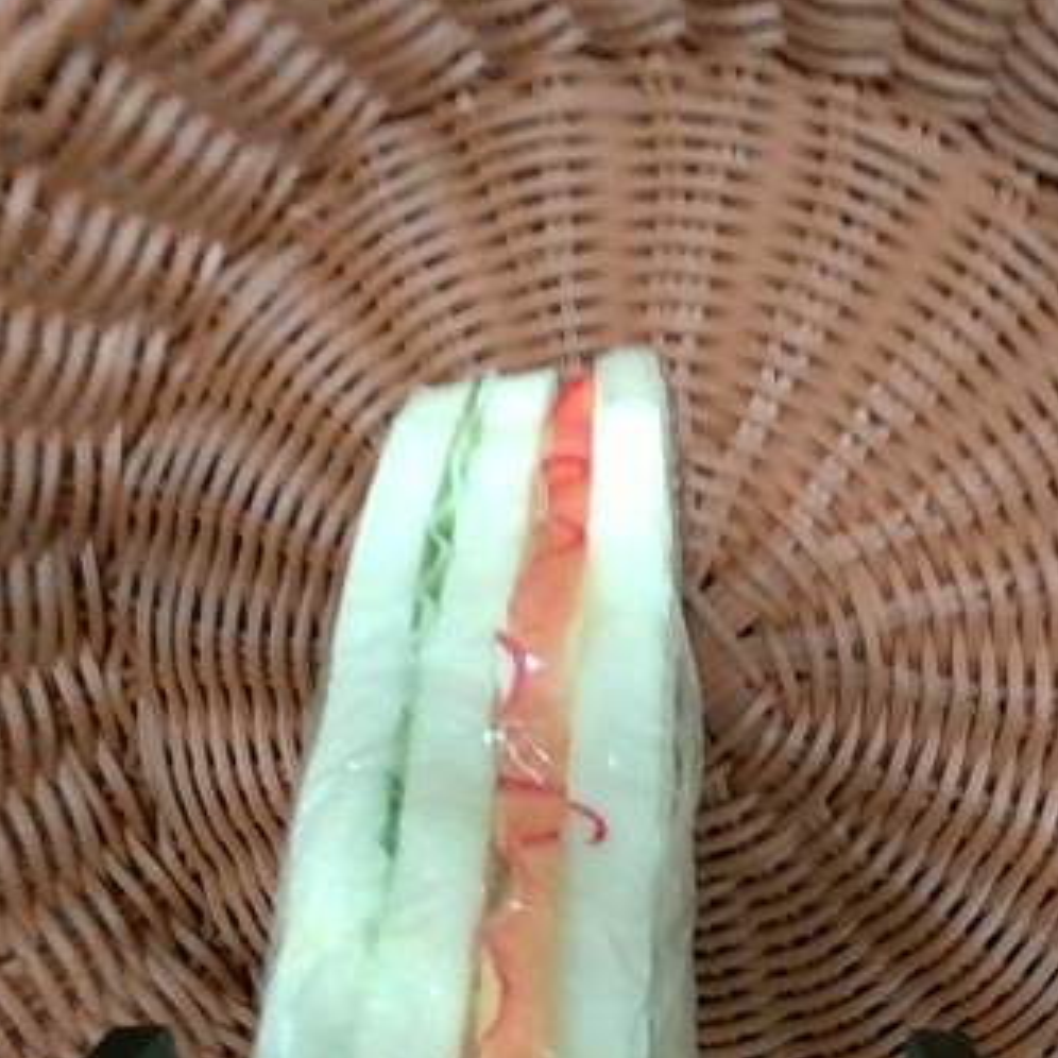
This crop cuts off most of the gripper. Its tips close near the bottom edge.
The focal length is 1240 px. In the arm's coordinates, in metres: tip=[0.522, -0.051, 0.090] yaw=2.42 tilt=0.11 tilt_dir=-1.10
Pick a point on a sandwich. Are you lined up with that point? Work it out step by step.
Sandwich: at (479, 922)
Going straight down, the gripper lands at: (551, 1049)
Offset right in the image: about -0.007 m
Offset up in the image: about 0.020 m
Image right, in the arm's axes = (cos(yaw), sin(yaw)) = (cos(2.42), sin(2.42)) = (-0.751, 0.661)
Image up, in the arm's axes = (-sin(yaw), cos(yaw)) = (-0.661, -0.751)
Move = offset right * image right + offset up * image up = -0.007 * (-0.751, 0.661) + 0.020 * (-0.661, -0.751) = (-0.008, -0.020) m
Goal = tip + move = (0.522, -0.051) + (-0.008, -0.020) = (0.514, -0.071) m
Distance to move = sqrt((-0.008)^2 + (-0.020)^2) = 0.022 m
Lined up (within 0.02 m)? 0.022 >= 0.02, so no
